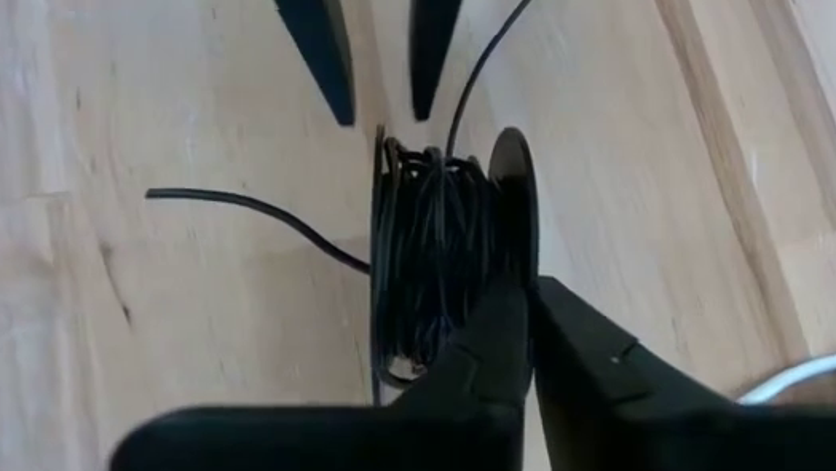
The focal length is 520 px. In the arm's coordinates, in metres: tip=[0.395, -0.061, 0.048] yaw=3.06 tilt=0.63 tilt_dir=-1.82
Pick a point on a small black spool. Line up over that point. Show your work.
Small black spool: at (455, 217)
Going straight down, the gripper lands at: (489, 319)
Error right in the image ≈ -0.016 m
Error up in the image ≈ 0.020 m
Image right, in the arm's axes = (cos(yaw), sin(yaw)) = (cos(3.06), sin(3.06)) = (-0.997, 0.082)
Image up, in the arm's axes = (-sin(yaw), cos(yaw)) = (-0.082, -0.997)
Move = error right × image right + error up × image up = -0.016 × (-0.997, 0.082) + 0.020 × (-0.082, -0.997) = (0.014, -0.021) m
Target = tip + move = (0.395, -0.061) + (0.014, -0.021) = (0.409, -0.082) m
Length of the move = √(0.014² + (-0.021)²) = 0.025 m
Lined up to begin with (within 0.02 m)? 0.025 ≥ 0.02, so no
